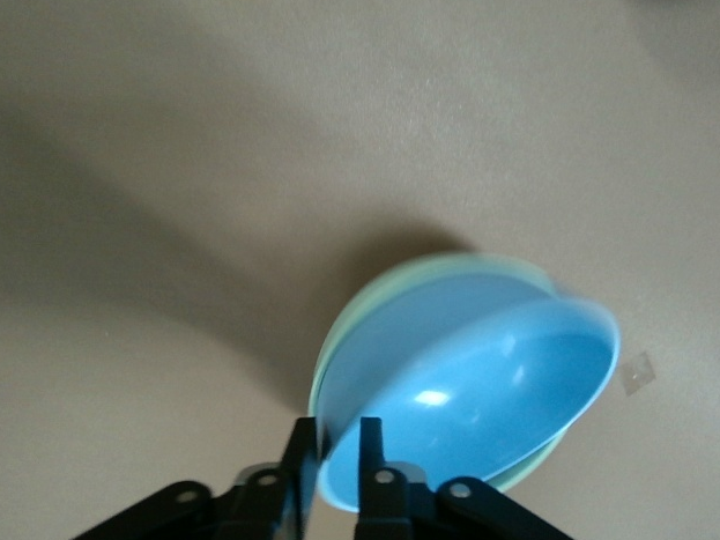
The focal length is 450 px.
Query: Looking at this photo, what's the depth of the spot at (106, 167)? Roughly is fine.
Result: 8 inches
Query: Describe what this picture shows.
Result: A black gripper is at a tilted blue bowl that sits in or over a pale green bowl on a plain beige-grey surface.
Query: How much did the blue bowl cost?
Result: The photo doesn't show its price, so I can't tell.
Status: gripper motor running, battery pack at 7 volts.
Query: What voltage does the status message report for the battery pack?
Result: The status message reports 7 volts.
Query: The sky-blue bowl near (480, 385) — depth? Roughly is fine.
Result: 9 inches
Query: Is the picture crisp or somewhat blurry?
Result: It is somewhat blurry, especially around the bowls.
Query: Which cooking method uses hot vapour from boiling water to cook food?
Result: Steaming
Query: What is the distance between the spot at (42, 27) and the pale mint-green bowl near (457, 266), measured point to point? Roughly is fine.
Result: 8 inches
